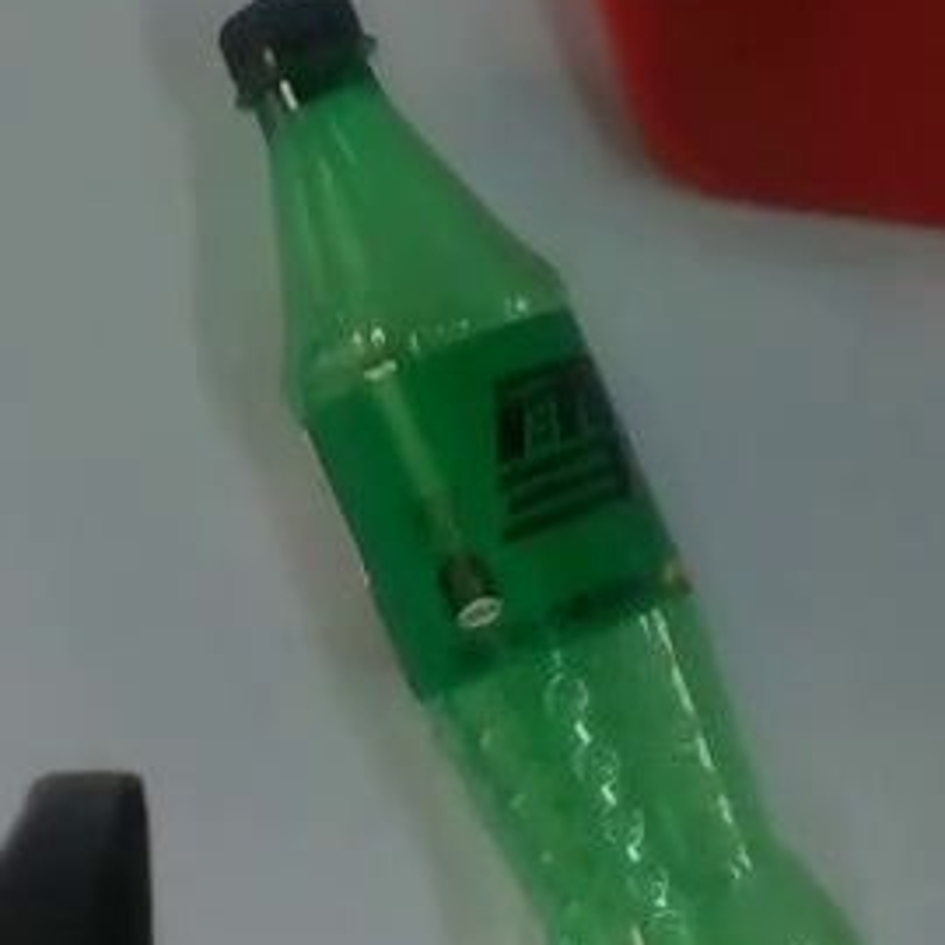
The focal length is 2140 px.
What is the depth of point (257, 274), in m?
0.467
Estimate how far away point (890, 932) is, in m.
0.463
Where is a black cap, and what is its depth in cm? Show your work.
Position in the image: (302, 29)
Edge pixels: (224, 59), (355, 9)
Size in the image = √((355 - 224)² + (59 - 9)²) = 140 px
Real size ≈ 2.9 cm
Depth = focal length · real size / size in the image = 2140 · 2.9 / 140 = 44.3 cm
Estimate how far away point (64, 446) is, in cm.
44.5
